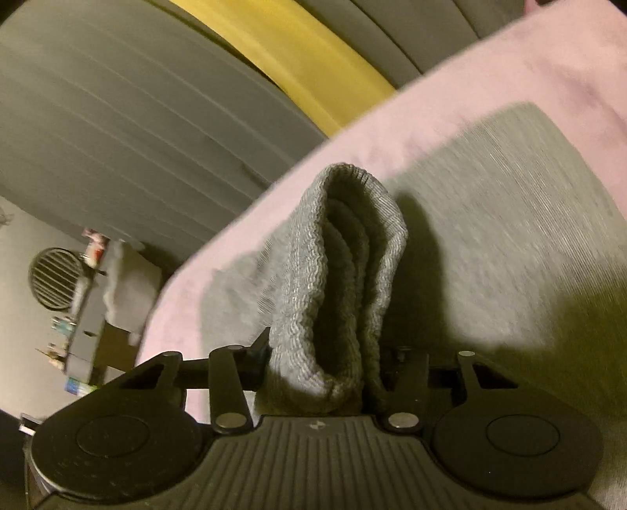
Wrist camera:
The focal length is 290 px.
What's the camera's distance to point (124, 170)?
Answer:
1142 mm
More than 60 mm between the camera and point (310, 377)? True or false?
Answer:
true
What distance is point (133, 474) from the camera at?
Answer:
35 mm
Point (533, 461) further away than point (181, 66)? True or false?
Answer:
false
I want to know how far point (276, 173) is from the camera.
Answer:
1228 mm
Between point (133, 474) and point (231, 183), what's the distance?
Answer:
1351 mm
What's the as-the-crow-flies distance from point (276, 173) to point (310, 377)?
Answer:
1239 mm
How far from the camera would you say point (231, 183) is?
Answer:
1261 mm
